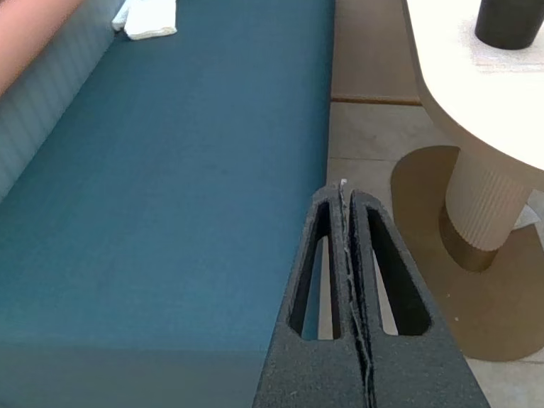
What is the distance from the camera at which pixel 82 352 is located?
0.57 meters

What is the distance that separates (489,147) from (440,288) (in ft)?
2.55

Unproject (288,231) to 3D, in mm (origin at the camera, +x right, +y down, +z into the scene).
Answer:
(24, 40, 670)

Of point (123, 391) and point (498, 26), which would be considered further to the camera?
point (123, 391)

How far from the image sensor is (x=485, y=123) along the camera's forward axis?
0.38m

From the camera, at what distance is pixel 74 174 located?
75.6 cm

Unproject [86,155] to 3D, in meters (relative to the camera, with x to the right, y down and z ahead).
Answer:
(-0.306, -0.081, 0.789)

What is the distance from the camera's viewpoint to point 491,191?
934 millimetres

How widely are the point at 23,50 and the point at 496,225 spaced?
0.94m

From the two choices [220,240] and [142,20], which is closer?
[220,240]

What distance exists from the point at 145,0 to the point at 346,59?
663 millimetres

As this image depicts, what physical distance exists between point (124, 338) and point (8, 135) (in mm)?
415

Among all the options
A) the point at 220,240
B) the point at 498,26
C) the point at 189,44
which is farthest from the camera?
the point at 189,44

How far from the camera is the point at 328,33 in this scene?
3.629ft

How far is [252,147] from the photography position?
2.607 feet

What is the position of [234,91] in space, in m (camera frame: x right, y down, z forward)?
(-0.072, -0.217, 0.912)

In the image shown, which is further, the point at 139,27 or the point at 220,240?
the point at 139,27

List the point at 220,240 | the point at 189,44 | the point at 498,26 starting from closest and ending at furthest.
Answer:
the point at 498,26 < the point at 220,240 < the point at 189,44

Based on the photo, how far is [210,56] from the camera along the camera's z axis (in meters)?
1.00

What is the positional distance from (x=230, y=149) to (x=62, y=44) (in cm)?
38.9

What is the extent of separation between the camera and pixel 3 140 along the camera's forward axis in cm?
75.1

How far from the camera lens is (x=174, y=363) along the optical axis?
582 millimetres

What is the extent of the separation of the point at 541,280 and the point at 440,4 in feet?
2.66
